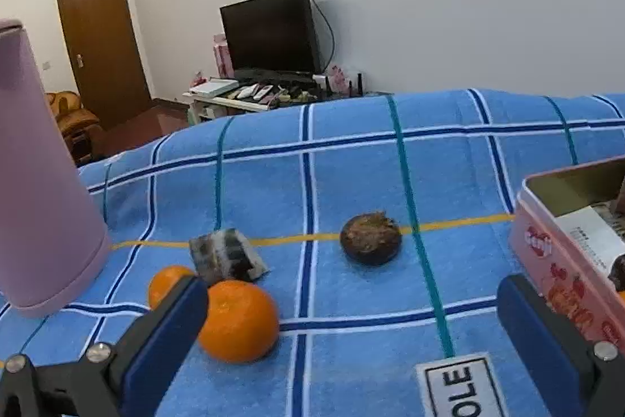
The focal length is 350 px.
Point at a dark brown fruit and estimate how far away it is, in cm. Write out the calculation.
Pixel: (369, 238)
Opposite edges: (341, 245), (401, 233)
Size in pixels = √((401 − 341)² + (245 − 233)²) = 61 px
Actual size ≈ 4.0 cm
Depth = focal length × actual size ÷ size in pixels = 350 × 4.0 ÷ 61 = 23.0 cm
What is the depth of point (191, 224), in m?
0.274
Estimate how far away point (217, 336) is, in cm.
15.0
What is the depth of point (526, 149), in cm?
26.9
